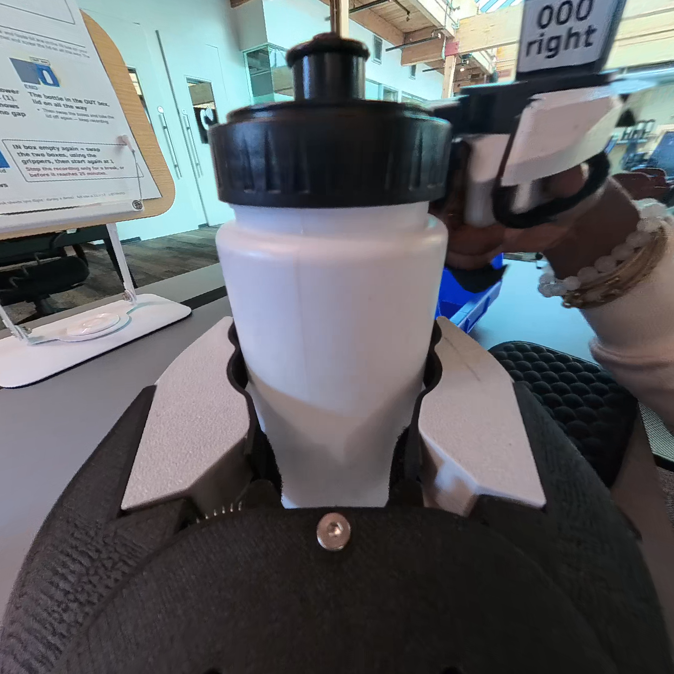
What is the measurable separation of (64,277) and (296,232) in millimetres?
1982

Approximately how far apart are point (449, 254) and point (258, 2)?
6174mm

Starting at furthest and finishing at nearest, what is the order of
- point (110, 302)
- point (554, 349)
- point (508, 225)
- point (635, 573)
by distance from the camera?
point (110, 302), point (554, 349), point (508, 225), point (635, 573)

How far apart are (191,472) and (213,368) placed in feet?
0.120

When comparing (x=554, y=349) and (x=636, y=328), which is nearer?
(x=636, y=328)

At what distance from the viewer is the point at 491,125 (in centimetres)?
15.1

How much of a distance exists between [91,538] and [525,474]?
8.7 cm

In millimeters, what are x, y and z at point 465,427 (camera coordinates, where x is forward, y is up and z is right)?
(72, -23, 33)

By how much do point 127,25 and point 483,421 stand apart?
5.569 meters

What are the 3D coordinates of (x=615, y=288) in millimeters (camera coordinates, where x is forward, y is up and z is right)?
(194, 33, 191)

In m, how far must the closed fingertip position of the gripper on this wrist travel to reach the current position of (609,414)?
0.246

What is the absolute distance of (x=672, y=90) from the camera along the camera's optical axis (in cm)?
437.8

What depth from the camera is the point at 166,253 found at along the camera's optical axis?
3.495 meters

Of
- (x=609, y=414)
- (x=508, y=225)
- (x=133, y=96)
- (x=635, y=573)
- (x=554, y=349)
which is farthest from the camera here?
(x=133, y=96)

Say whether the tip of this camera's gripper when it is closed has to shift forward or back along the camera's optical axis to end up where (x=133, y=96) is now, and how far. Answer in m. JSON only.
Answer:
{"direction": "forward", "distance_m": 0.245}

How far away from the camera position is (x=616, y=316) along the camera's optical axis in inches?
8.02

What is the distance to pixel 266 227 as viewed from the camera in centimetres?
6.7

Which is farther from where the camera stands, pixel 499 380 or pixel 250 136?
pixel 499 380

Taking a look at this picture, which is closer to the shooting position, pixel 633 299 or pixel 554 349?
pixel 633 299

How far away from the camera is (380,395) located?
0.285ft

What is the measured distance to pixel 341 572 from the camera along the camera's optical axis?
45 millimetres

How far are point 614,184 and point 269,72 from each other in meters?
6.157

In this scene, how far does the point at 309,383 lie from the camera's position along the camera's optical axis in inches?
3.23

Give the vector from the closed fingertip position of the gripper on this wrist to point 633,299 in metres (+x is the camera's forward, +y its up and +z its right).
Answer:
(0.048, 0.016, 0.201)

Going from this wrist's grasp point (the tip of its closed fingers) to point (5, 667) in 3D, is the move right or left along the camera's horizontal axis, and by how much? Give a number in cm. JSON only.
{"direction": "left", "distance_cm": 4.5}

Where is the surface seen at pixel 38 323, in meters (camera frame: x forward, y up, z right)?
(0.444, 0.021, -0.469)

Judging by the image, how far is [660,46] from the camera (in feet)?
13.982
